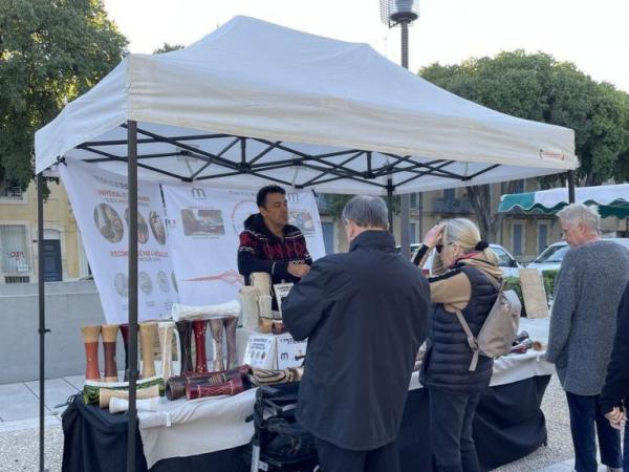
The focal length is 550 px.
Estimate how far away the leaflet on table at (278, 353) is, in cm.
282.2
